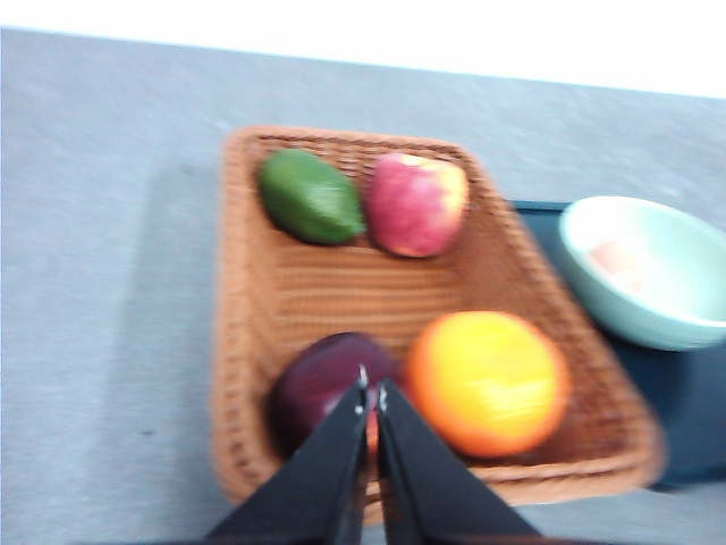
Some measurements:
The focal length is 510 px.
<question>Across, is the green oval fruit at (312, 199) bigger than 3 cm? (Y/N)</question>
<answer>Y</answer>
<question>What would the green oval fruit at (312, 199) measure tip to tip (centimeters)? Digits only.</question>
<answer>8.4</answer>
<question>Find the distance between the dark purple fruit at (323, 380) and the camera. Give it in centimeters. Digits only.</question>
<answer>22.4</answer>
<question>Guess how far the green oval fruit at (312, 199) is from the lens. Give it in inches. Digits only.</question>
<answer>13.8</answer>
